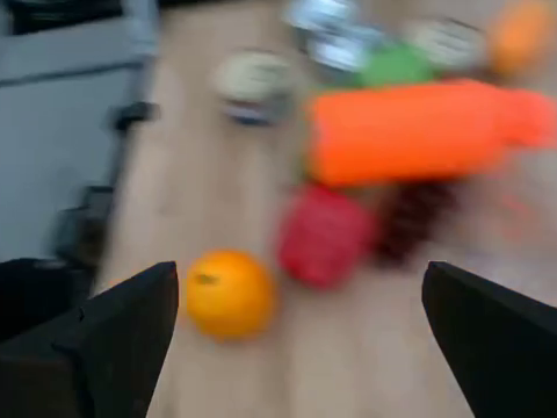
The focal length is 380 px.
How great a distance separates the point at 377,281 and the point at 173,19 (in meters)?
0.515

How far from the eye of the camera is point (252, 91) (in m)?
0.427

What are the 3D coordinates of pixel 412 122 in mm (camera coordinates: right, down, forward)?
(103, -67, 295)

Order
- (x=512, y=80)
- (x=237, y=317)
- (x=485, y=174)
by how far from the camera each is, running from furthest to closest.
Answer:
(x=512, y=80), (x=485, y=174), (x=237, y=317)

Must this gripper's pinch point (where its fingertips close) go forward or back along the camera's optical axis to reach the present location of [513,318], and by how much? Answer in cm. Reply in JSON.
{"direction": "back", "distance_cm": 3.7}

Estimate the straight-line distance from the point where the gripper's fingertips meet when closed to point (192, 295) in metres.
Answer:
0.186

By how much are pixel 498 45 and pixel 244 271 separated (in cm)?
40.8

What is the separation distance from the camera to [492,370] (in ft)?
0.260

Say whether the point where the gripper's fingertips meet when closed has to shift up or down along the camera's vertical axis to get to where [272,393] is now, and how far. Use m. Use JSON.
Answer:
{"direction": "down", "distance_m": 0.122}

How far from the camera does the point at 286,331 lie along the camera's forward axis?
0.310 meters

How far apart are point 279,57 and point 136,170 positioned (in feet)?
0.771

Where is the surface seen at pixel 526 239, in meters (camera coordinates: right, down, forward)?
(0.209, 0.026, 0.324)

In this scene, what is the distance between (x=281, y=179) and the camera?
0.392m

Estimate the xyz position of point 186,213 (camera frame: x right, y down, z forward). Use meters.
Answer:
(-0.096, 0.004, 0.386)

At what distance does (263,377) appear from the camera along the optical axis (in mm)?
293

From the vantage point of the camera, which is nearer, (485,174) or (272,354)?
(272,354)

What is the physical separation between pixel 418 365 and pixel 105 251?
0.990 feet

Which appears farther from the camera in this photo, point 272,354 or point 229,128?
point 229,128

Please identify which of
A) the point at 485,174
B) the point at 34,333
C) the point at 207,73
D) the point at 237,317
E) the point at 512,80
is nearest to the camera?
the point at 34,333

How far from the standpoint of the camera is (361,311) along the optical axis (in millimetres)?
311

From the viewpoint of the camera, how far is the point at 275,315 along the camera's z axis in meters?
0.318

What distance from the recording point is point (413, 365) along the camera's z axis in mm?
284

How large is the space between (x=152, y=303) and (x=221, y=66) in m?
0.473

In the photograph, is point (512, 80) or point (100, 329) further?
point (512, 80)

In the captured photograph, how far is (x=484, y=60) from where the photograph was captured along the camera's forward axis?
1.449 feet

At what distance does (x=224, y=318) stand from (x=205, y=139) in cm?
23.7

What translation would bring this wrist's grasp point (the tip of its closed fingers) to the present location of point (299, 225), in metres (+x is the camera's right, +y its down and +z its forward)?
(0.012, -0.005, 0.200)
